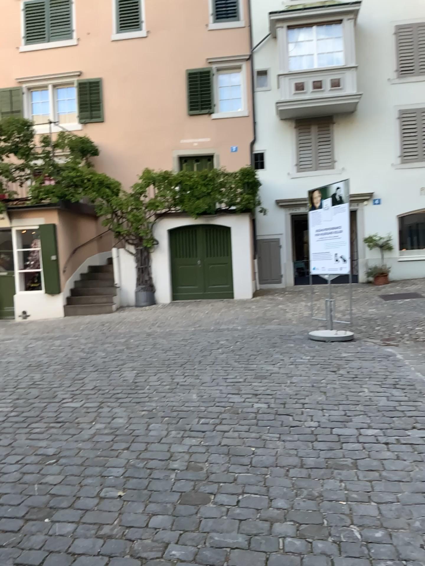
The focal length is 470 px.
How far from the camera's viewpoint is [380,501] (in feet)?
8.07

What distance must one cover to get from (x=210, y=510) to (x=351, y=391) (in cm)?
222

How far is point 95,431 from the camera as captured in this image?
357 centimetres

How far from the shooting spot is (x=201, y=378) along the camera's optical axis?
4922mm

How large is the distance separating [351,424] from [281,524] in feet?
4.60

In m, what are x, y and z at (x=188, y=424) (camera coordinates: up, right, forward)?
(-1.14, -0.18, 3.63)

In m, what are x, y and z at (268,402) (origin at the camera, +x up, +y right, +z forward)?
(-1.09, 0.49, 4.07)

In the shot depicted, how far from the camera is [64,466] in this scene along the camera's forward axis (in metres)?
3.00

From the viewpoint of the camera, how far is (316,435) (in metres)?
3.34

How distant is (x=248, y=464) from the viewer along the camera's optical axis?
2.93 meters

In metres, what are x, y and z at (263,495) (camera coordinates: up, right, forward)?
(-1.19, 0.28, 2.56)

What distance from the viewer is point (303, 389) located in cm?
438

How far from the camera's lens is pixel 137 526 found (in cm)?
233

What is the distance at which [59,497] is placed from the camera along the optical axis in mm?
2623
